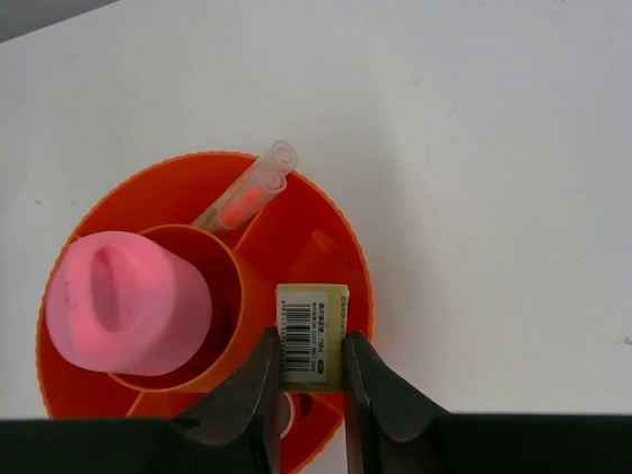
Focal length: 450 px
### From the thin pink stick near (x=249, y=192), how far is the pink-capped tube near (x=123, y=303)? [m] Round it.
roughly 0.08 m

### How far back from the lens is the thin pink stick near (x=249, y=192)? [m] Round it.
roughly 0.18 m

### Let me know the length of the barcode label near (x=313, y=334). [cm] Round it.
roughly 3 cm

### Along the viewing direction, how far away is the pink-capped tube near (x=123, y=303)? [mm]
roughly 123 mm

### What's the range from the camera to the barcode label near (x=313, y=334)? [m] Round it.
roughly 0.14 m

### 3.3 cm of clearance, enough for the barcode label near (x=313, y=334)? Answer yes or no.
yes

